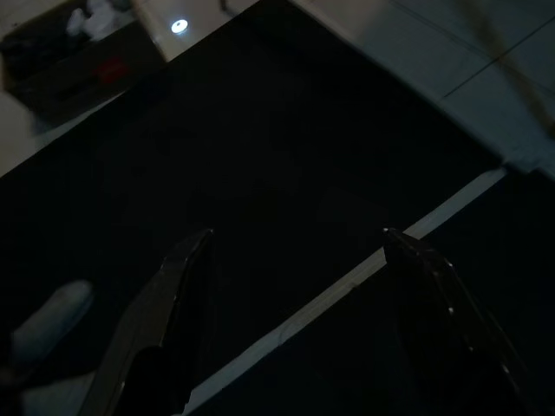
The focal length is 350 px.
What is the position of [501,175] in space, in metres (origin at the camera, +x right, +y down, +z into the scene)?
(0.477, -0.067, 0.759)

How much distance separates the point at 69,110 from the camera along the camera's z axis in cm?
113.4

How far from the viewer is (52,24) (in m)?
1.137

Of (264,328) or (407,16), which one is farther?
(407,16)

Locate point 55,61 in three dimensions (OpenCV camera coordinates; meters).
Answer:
(-0.640, -0.414, 1.016)

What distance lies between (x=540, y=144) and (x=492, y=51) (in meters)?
0.302

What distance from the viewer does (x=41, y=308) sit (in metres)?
0.848

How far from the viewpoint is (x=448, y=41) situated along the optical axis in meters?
0.959

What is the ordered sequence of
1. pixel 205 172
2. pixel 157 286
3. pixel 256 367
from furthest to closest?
pixel 205 172, pixel 256 367, pixel 157 286

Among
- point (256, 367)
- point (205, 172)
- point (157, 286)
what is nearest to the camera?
point (157, 286)

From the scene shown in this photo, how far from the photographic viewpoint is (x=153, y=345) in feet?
0.215

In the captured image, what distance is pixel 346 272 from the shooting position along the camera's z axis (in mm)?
737

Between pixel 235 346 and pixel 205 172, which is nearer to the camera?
pixel 235 346

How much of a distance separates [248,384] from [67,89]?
98.9 cm

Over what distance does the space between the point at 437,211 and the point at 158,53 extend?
0.941 metres

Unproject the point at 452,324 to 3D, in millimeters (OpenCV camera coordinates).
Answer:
(35, 24, 71)

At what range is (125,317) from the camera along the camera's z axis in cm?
7.2

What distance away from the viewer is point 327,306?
716 millimetres

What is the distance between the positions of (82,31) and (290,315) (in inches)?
38.72

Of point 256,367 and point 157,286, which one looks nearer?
point 157,286

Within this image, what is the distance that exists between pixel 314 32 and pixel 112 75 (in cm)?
63.6

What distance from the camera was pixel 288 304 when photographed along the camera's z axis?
0.734 meters

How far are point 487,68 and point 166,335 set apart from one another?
3.481 feet
